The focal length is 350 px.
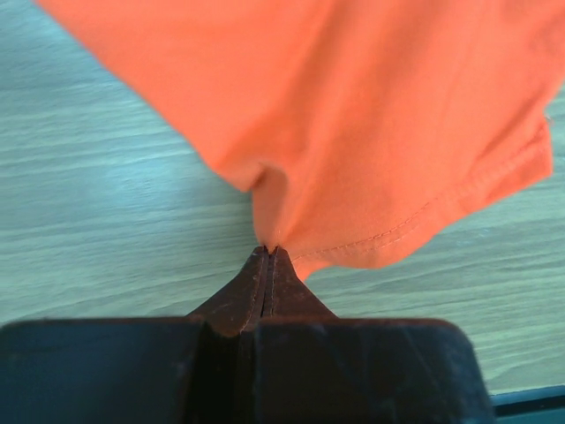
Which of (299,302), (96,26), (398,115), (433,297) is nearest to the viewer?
(299,302)

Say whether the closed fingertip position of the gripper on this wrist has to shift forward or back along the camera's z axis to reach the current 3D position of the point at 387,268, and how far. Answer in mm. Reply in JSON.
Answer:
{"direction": "forward", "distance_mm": 29}

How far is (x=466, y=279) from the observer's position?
0.188 metres

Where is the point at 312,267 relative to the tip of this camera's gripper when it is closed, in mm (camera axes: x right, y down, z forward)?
(20, 8, 21)

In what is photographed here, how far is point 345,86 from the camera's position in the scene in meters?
0.136

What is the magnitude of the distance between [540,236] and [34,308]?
26.0 centimetres

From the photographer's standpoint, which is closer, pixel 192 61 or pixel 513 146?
pixel 192 61

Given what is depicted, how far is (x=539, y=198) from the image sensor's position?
0.169 metres

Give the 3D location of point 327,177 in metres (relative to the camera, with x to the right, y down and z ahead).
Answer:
(0.019, -0.017, 0.152)

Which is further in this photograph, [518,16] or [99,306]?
[99,306]

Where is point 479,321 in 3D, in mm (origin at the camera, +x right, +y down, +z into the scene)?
(116, 62, 204)

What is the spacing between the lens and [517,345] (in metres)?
0.218

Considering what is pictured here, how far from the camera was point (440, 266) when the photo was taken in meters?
0.182

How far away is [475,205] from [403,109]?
62 mm

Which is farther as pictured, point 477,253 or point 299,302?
point 477,253

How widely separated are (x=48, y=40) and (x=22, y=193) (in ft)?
0.203

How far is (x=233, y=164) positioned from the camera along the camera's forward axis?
5.62 inches

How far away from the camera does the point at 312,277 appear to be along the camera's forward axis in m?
0.176

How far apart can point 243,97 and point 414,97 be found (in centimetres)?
6.8

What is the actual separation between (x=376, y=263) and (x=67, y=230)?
144 millimetres

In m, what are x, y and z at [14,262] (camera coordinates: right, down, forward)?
(-0.123, 0.021, 0.155)

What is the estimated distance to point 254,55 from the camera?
128 millimetres

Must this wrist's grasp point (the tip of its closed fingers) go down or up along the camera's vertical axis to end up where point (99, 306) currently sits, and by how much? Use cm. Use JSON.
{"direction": "down", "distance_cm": 2.9}

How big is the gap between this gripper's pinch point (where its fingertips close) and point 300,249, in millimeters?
20

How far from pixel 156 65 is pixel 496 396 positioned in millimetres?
291

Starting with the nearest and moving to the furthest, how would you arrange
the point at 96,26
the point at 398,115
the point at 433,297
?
the point at 96,26, the point at 398,115, the point at 433,297

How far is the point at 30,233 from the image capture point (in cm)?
15.0
